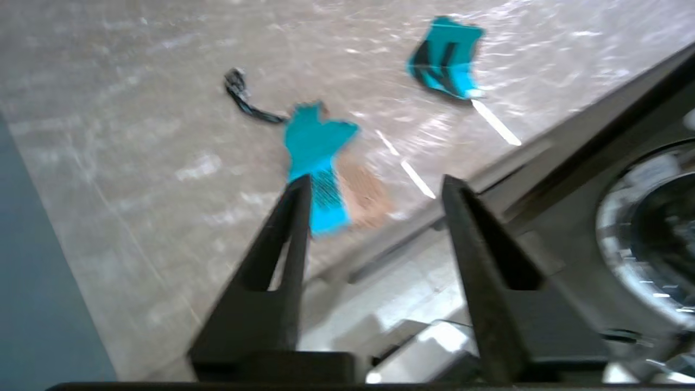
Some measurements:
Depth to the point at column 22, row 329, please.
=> 0.248 metres
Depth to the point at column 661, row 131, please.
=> 0.764 metres
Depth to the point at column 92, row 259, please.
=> 0.277 metres
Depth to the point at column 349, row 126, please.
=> 0.340 metres
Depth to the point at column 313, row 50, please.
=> 0.427 metres
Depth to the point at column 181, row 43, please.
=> 0.404 metres
